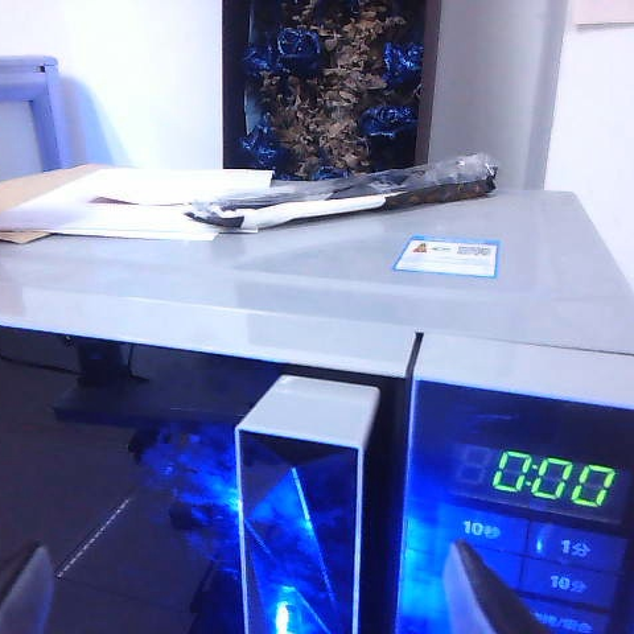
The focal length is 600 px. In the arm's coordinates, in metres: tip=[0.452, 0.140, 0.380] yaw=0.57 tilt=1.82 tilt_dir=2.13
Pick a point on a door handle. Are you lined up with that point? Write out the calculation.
Door handle: pixel (305, 507)
Going straight down, the gripper lands at: (252, 631)
Error right in the image ≈ 0.007 m
Error up in the image ≈ 0.064 m
Image right, in the arm's axes = (cos(yaw), sin(yaw)) = (cos(0.57), sin(0.57)) = (0.842, 0.540)
Image up, in the arm's axes = (-sin(yaw), cos(yaw)) = (-0.540, 0.842)
Move = error right × image right + error up × image up = 0.007 × (0.842, 0.540) + 0.064 × (-0.540, 0.842) = (-0.029, 0.058) m
New position = tip + move = (0.452, 0.140) + (-0.029, 0.058) = (0.423, 0.198) m
Length of the move = √((-0.029)² + 0.058²) = 0.065 m
Lined up (within 0.02 m)? 0.065 ≥ 0.02, so no
